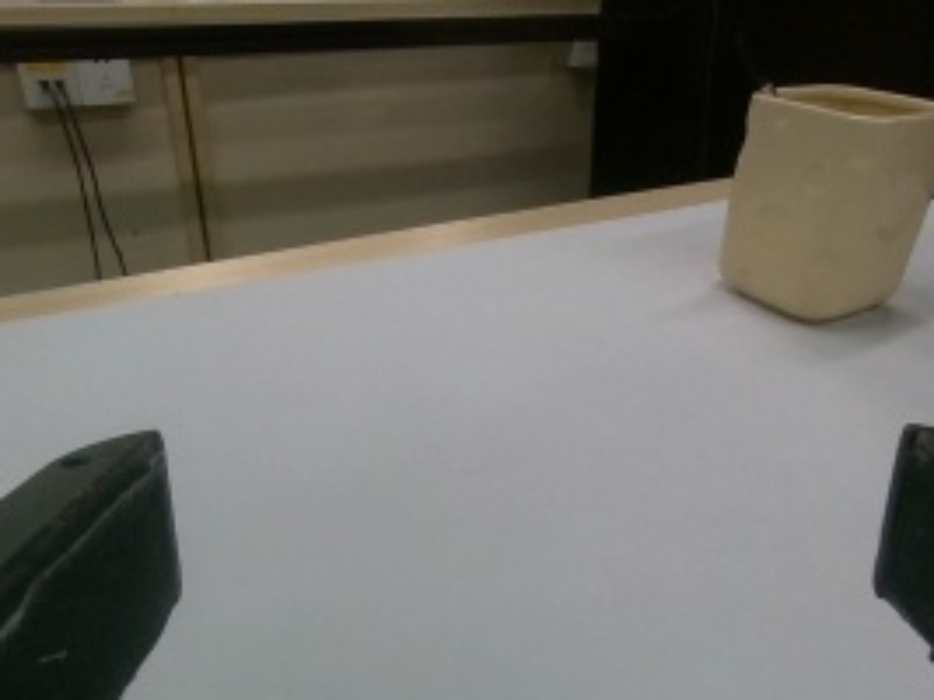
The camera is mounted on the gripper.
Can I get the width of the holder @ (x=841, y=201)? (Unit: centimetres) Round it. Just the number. 10
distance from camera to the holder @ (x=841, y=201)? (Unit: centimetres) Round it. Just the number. 37
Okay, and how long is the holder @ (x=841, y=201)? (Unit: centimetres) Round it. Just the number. 14
